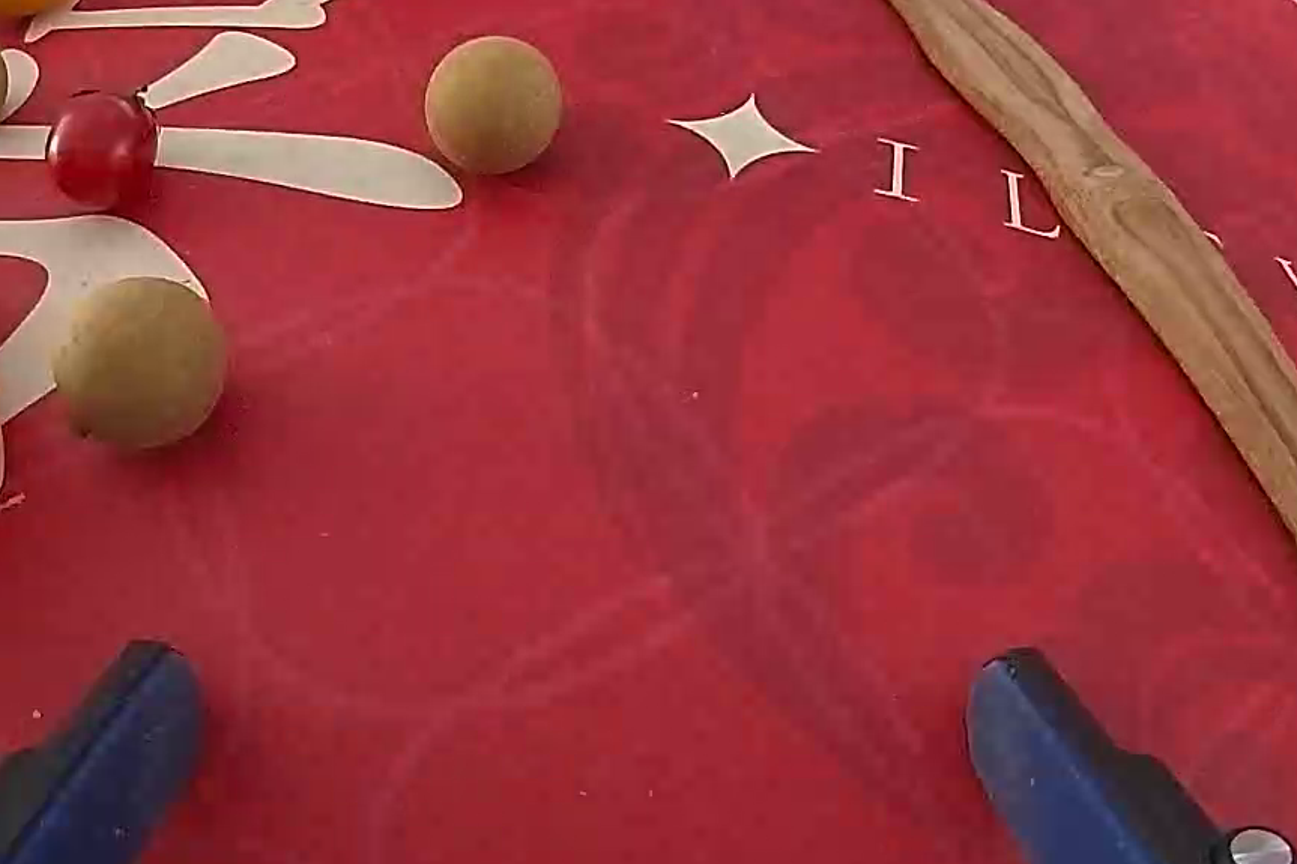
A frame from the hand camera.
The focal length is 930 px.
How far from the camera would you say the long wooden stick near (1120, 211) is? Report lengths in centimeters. 15.7 centimeters
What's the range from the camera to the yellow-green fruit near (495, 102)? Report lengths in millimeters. 155 millimeters
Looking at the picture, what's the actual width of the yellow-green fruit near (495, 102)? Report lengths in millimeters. 24 millimeters
